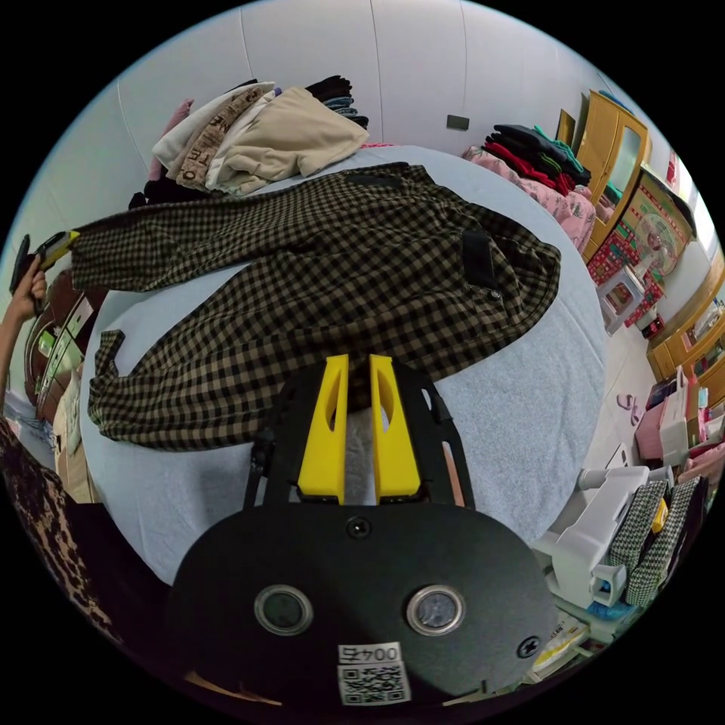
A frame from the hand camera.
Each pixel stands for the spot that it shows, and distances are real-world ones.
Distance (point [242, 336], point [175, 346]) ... 12.6 cm
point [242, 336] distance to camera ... 24.4 cm
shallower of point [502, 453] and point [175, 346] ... Point [502, 453]
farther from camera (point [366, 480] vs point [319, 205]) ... Point [319, 205]
